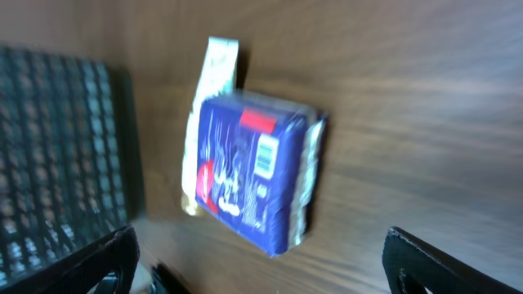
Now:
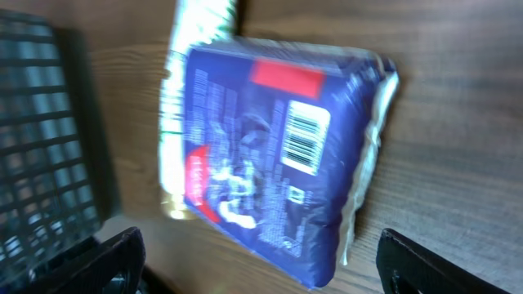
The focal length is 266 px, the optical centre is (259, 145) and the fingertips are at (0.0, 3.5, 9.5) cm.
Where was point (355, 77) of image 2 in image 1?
[292, 124]
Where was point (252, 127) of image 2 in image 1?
[237, 150]
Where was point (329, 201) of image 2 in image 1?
[280, 195]
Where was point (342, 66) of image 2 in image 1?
[289, 116]
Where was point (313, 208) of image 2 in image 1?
[271, 200]
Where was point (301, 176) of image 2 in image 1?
[264, 180]
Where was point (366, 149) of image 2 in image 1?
[305, 165]
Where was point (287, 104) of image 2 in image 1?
[258, 137]
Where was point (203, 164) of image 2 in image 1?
[209, 172]
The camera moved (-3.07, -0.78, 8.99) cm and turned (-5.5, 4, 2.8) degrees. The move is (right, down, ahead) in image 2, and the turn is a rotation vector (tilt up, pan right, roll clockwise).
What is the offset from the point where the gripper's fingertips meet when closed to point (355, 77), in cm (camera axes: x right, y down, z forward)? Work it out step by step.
Match in image 1: (292, 124)
Lens distortion: small
Corrected for the turn = (292, 124) rotated by (5.5, -4, -2.8) degrees = (272, 97)
Parallax in x = 272 − 355 = -83 px
Pixels from centre = 272 − 259 = 13 px
Depth = (focal length × move right − pixels from centre × move ahead) ÷ parallax = (266 × (-3.07) − 13 × 8.99) ÷ (-83) = (-816.62 − 116.87) ÷ (-83) = -933.49 ÷ (-83) = 11.2 cm
Right of the camera = (x − centre x) × depth ÷ focal length = (355 − 259) × 11.2 ÷ 266 = 4.0 cm
Down from the camera = (y − centre y) × depth ÷ focal length = (77 − 145) × 11.2 ÷ 266 = -2.9 cm
Offset = (right, down, depth) − fingertips = (4.0, -2.9, 11.2) − (0.0, 3.5, 9.5) = (4.0, -6.4, 1.7) cm
If I closed now, would that point be between the fingertips? no
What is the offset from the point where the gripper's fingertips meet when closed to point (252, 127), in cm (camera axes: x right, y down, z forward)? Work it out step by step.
Match in image 1: (237, 150)
Lens distortion: small
Corrected for the turn = (237, 150) rotated by (5.5, -4, -2.8) degrees = (218, 126)
Parallax in x = 218 − 252 = -34 px
Pixels from centre = 218 − 259 = -41 px
Depth = (focal length × move right − pixels from centre × move ahead) ÷ parallax = (266 × (-3.07) − (-41) × 8.99) ÷ (-34) = (-816.62 − (-368.59)) ÷ (-34) = -448.03 ÷ (-34) = 13.2 cm
Right of the camera = (x − centre x) × depth ÷ focal length = (252 − 259) × 13.2 ÷ 266 = -0.3 cm
Down from the camera = (y − centre y) × depth ÷ focal length = (127 − 145) × 13.2 ÷ 266 = -0.9 cm
Offset = (right, down, depth) − fingertips = (-0.3, -0.9, 13.2) − (0.0, 3.5, 9.5) = (-0.3, -4.4, 3.7) cm
If I closed now, would that point be between the fingertips? no
